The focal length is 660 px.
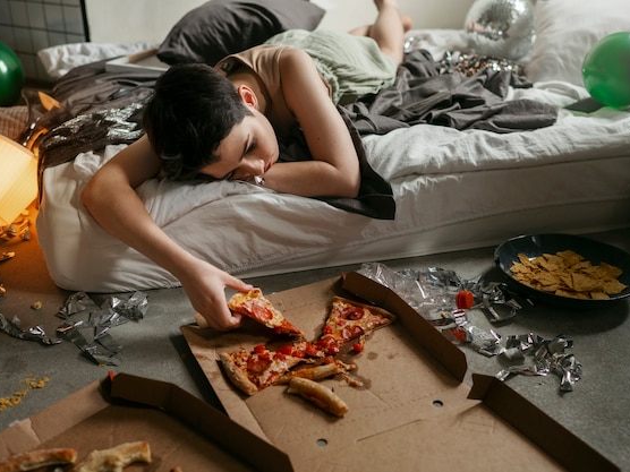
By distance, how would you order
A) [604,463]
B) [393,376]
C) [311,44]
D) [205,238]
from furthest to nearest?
[311,44] → [205,238] → [393,376] → [604,463]

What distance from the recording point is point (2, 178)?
1895mm

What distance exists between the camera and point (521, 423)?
3.82ft

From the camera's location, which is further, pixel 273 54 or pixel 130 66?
pixel 130 66

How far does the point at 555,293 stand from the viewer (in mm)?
1610

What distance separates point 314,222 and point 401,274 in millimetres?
265

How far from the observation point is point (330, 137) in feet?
5.48

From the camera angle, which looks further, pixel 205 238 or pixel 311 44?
pixel 311 44

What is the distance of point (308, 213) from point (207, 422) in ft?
2.35

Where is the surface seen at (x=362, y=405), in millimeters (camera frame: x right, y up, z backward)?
(89, -322, -1249)

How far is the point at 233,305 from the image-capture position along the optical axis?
4.68 feet

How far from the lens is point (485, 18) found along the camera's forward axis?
2648 mm

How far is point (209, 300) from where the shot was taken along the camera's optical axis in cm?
140

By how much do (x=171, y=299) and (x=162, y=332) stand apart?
0.14 meters

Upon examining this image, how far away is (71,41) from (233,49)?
1.34m

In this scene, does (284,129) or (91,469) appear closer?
(91,469)

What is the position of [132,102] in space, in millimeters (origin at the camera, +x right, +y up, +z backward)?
(-569, 416, -2060)

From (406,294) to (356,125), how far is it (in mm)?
547

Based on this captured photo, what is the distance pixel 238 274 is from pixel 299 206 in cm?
25

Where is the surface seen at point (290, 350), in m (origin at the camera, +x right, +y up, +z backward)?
(-0.05, -0.24, -1.37)

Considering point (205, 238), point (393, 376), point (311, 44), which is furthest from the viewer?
point (311, 44)

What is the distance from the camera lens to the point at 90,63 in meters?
2.53

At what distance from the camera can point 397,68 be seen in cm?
234
